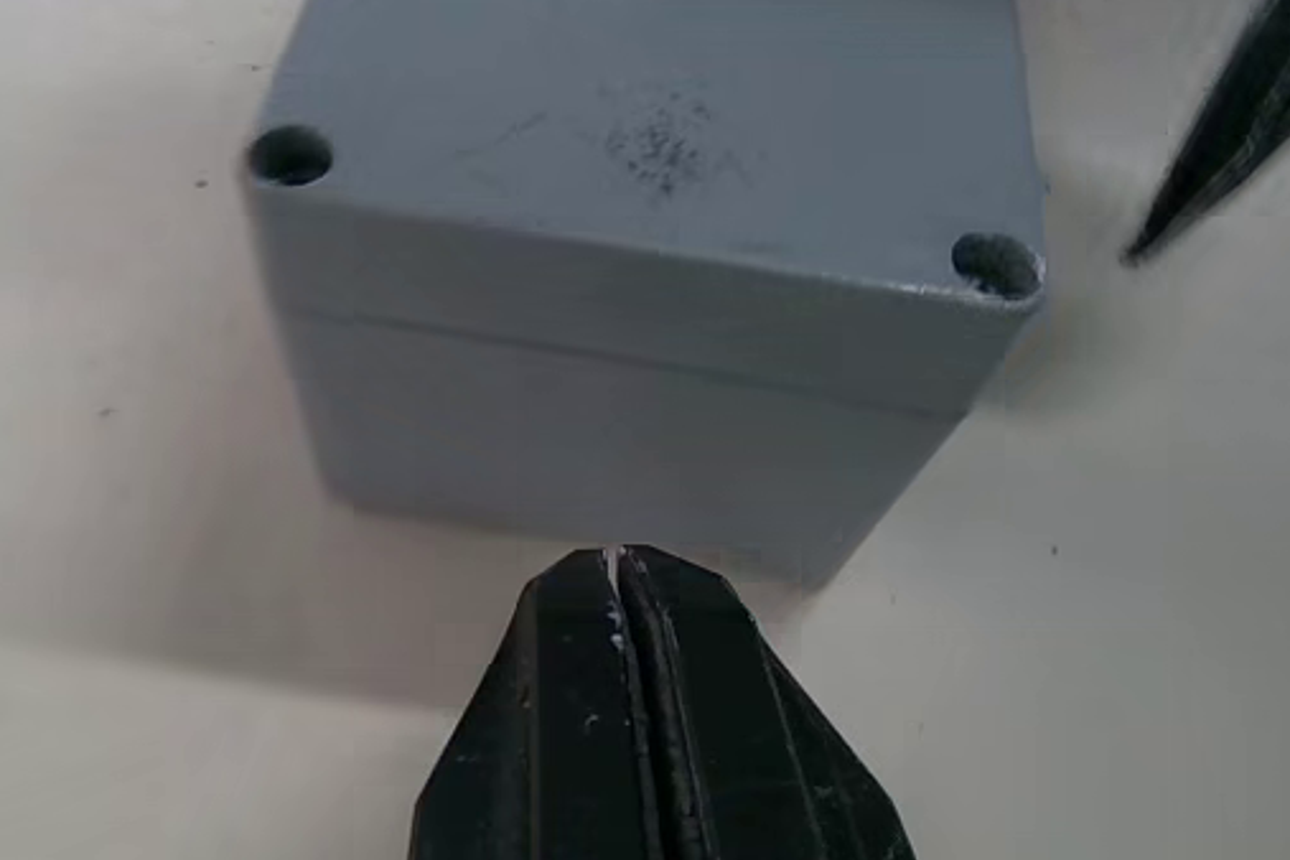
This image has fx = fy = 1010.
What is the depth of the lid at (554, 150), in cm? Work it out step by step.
Physical span ≈ 6.9 cm
Edge pixels: (255, 150), (1029, 150)
Span in pixels = 1029 - 255 = 774 px
Depth = focal length · physical span / span in pixels = 1010 · 6.9 / 774 = 9.0 cm
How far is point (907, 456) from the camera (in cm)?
10.2
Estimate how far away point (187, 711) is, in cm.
11.6
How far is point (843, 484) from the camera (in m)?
0.108
